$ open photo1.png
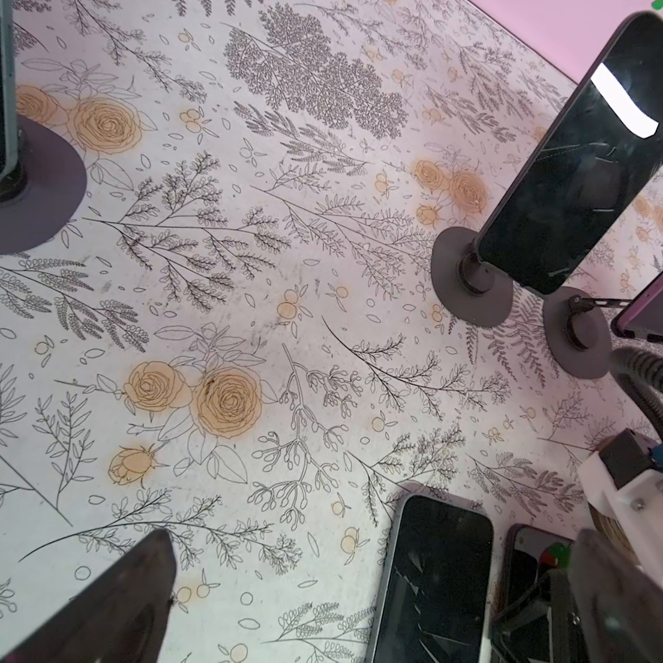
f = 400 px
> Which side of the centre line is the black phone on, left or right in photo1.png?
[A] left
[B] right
[B] right
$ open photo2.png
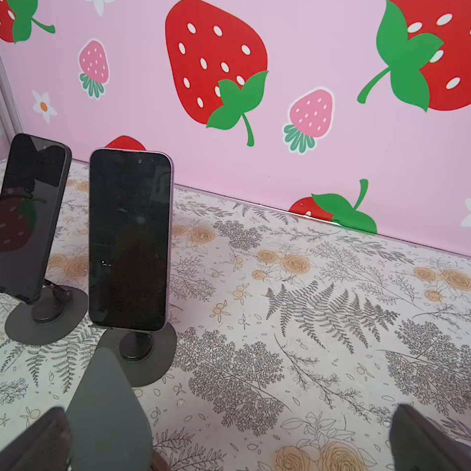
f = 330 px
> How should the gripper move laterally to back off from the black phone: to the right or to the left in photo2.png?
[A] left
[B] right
[B] right
